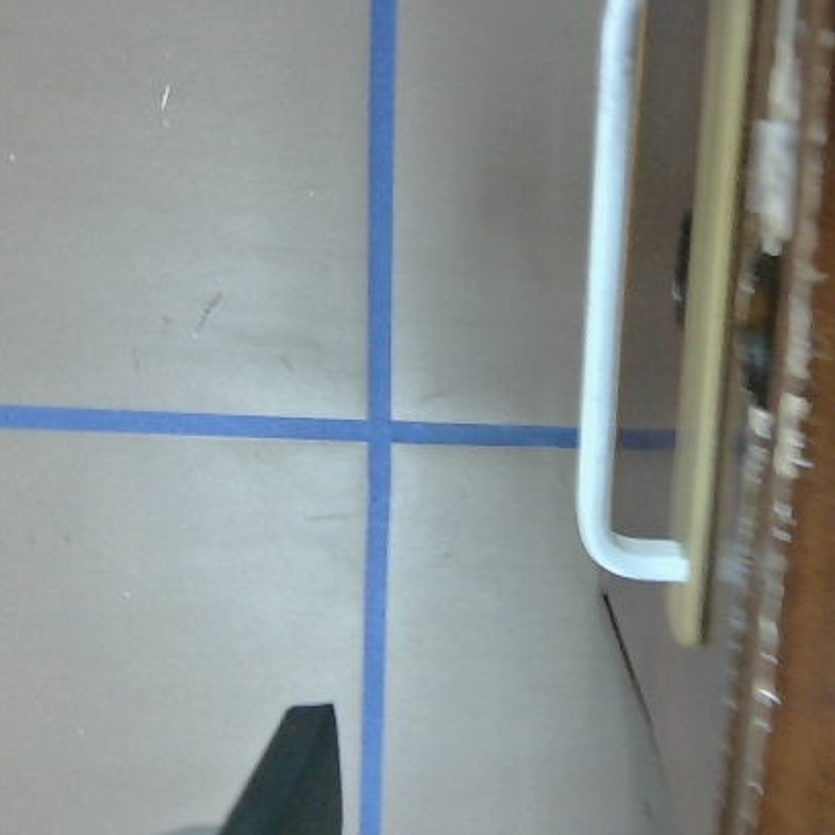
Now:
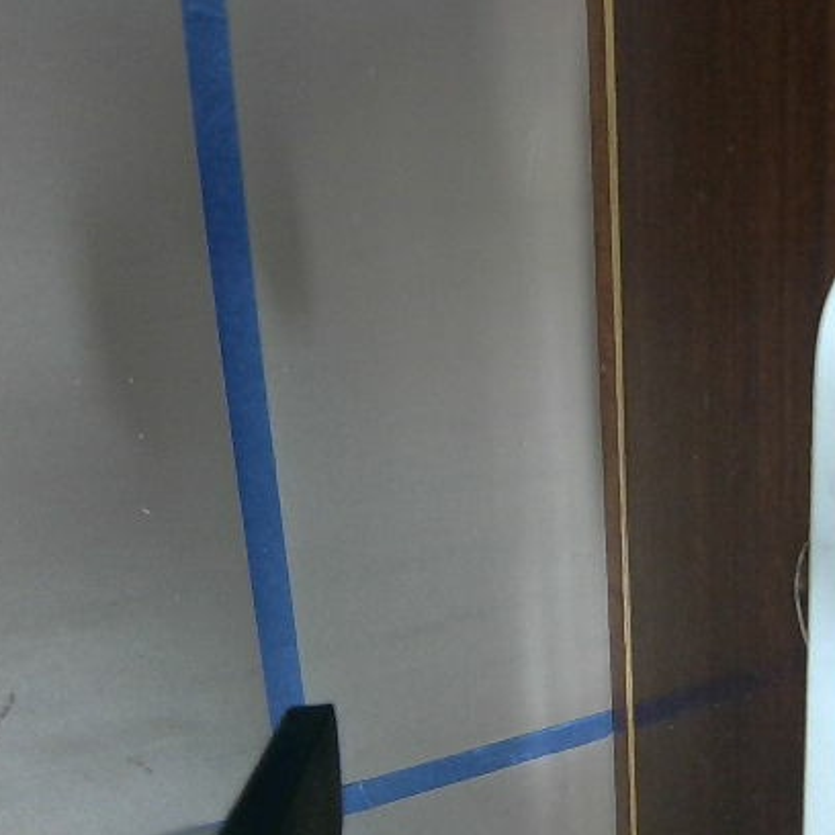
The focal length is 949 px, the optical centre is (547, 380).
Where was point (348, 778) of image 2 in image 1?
[413, 416]
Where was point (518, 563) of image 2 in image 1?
[550, 293]
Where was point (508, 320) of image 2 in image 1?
[563, 112]
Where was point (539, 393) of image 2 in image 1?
[579, 171]
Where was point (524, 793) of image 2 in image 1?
[534, 469]
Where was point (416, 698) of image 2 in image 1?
[465, 372]
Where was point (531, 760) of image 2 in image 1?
[541, 445]
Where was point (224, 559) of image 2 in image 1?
[354, 238]
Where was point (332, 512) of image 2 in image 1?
[426, 223]
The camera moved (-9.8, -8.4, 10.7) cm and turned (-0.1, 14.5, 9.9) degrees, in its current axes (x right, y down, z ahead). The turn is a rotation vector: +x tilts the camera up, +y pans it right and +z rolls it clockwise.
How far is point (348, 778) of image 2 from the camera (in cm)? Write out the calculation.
Match in image 1: (413, 416)
Lens distortion: small
Corrected for the turn = (413, 416) rotated by (0.1, -14.5, -9.9) degrees = (163, 463)
Shift in y = 463 - 778 = -315 px
Pixels from centre = 463 - 380 = 83 px
Depth = (focal length * move down - pixels from centre * move ahead) / shift = (949 * (-8.4) - 83 * 10.7) / (-315) = (-7971.6 - 888.1) / (-315) = -8859.7 / (-315) = 28.1 cm
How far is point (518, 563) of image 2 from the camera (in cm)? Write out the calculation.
Match in image 1: (550, 293)
Lens distortion: small
Corrected for the turn = (550, 293) rotated by (0.1, -14.5, -9.9) degrees = (290, 310)
Shift in y = 310 - 563 = -253 px
Pixels from centre = 310 - 380 = -70 px
Depth = (focal length * move down - pixels from centre * move ahead) / shift = (949 * (-8.4) - (-70) * 10.7) / (-253) = (-7971.6 - (-749)) / (-253) = -7222.6 / (-253) = 28.5 cm
